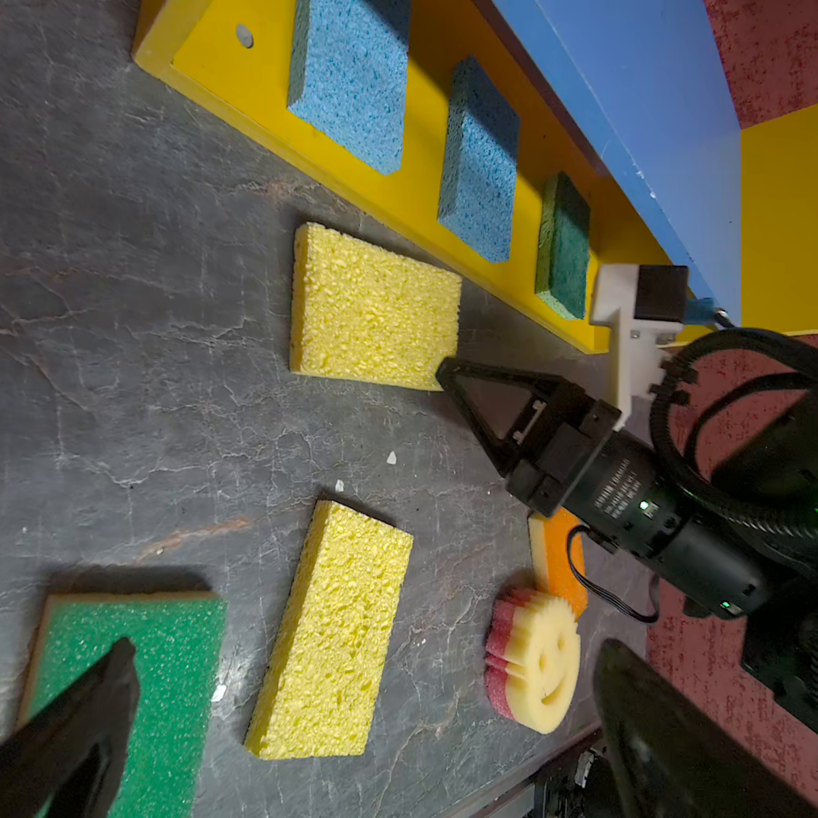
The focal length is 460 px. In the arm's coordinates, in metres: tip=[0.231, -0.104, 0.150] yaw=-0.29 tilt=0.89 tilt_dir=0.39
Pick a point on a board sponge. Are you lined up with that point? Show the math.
Board sponge: pixel (318, 694)
Going straight down, the gripper lands at: (129, 546)
Offset right in the image ≈ 0.090 m
Offset up in the image ≈ -0.086 m
Image right, in the arm's axes = (cos(yaw), sin(yaw)) = (cos(-0.29), sin(-0.29)) = (0.958, -0.286)
Image up, in the arm's axes = (-sin(yaw), cos(yaw)) = (0.286, 0.958)
Move = offset right · image right + offset up · image up = 0.090 · (0.958, -0.286) + (-0.086) · (0.286, 0.958) = (0.062, -0.108) m
New position = tip + move = (0.231, -0.104) + (0.062, -0.108) = (0.293, -0.212) m
Distance to move = √(0.062² + (-0.108)²) = 0.125 m
Lined up (within 0.02 m)? 0.125 ≥ 0.02, so no
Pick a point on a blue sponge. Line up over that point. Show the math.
Blue sponge: pixel (350, 35)
Going straight down, the gripper lands at: (129, 546)
Offset right in the image ≈ 0.101 m
Offset up in the image ≈ 0.250 m
Image right, in the arm's axes = (cos(yaw), sin(yaw)) = (cos(-0.29), sin(-0.29)) = (0.958, -0.286)
Image up, in the arm's axes = (-sin(yaw), cos(yaw)) = (0.286, 0.958)
Move = offset right · image right + offset up · image up = 0.101 · (0.958, -0.286) + 0.250 · (0.286, 0.958) = (0.168, 0.211) m
New position = tip + move = (0.231, -0.104) + (0.168, 0.211) = (0.399, 0.107) m
Distance to move = √(0.168² + 0.211²) = 0.270 m
Lined up before the move (within 0.02 m)? 0.270 ≥ 0.02, so no
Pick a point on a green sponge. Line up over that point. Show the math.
Green sponge: pixel (564, 225)
Going straight down, the gripper lands at: (129, 546)
Offset right in the image ≈ 0.367 m
Offset up in the image ≈ 0.223 m
Image right, in the arm's axes = (cos(yaw), sin(yaw)) = (cos(-0.29), sin(-0.29)) = (0.958, -0.286)
Image up, in the arm's axes = (-sin(yaw), cos(yaw)) = (0.286, 0.958)
Move = offset right · image right + offset up · image up = 0.367 · (0.958, -0.286) + 0.223 · (0.286, 0.958) = (0.415, 0.109) m
New position = tip + move = (0.231, -0.104) + (0.415, 0.109) = (0.646, 0.005) m
Distance to move = √(0.415² + 0.109²) = 0.429 m
Lined up before the move (within 0.02 m)? 0.429 ≥ 0.02, so no
